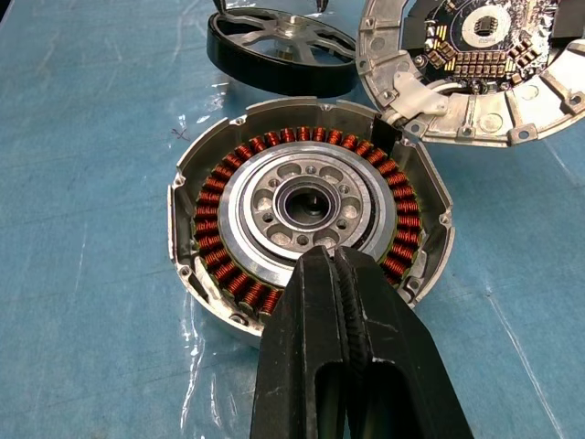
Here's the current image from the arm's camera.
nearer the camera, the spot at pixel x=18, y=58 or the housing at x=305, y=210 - The housing at x=305, y=210
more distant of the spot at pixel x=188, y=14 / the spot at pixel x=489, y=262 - The spot at pixel x=188, y=14
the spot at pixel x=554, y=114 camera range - 0.12 metres
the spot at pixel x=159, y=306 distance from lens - 0.15 metres
